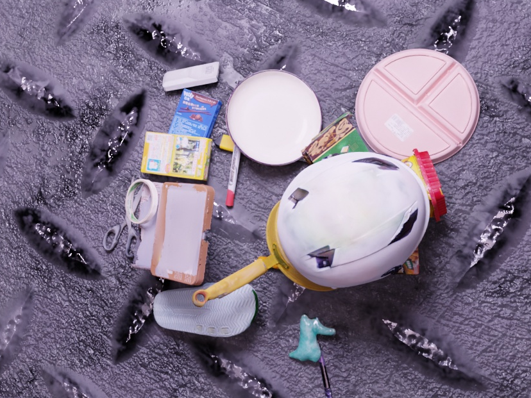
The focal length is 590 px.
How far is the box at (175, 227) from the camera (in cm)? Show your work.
Opposite edges: (172, 182), (172, 281)
Actual size parallel to the image plane: about 19.0 cm
Size in pixels = 281 - 182 = 99 px
Distance = focal length * actual size / size in pixels = 590 * 19.0 / 99 = 113.2 cm
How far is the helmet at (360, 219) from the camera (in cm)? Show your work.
Opposite edges: (271, 216), (430, 216)
Actual size parallel to the image plane: about 25.9 cm
Size in pixels = 430 - 271 = 159 px
Distance = focal length * actual size / size in pixels = 590 * 25.9 / 159 = 96.1 cm
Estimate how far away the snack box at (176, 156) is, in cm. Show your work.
Opposite edges: (143, 152), (209, 160)
Actual size parallel to the image plane: about 13.9 cm
Size in pixels = sqrt((209 - 143)^2 + (160 - 152)^2) = 66 px
Distance = focal length * actual size / size in pixels = 590 * 13.9 / 66 = 124.3 cm
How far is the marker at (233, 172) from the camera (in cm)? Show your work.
Opposite edges: (237, 146), (228, 207)
Actual size parallel to the image plane: about 12.5 cm
Size in pixels = sqrt((237 - 228)^2 + (207 - 146)^2) = 62 px
Distance = focal length * actual size / size in pixels = 590 * 12.5 / 62 = 119.0 cm
